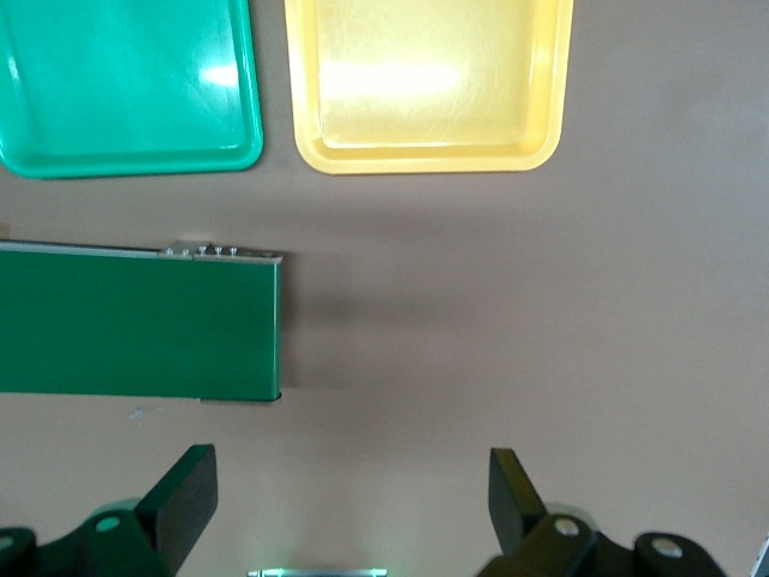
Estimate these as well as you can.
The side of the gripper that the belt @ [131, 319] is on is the left.
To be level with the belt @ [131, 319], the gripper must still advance 292 millimetres.
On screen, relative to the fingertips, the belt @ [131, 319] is higher.
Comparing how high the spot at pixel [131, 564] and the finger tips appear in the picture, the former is lower.
